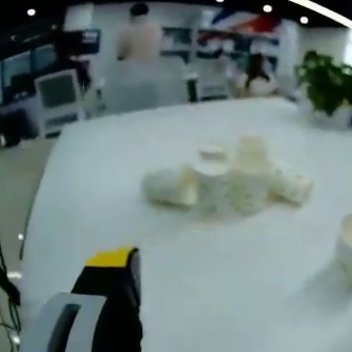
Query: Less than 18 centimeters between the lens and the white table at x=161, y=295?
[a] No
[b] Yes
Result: a
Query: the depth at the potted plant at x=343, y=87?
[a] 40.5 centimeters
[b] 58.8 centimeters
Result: b
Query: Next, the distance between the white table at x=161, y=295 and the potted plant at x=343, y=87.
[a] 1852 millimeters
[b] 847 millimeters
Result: b
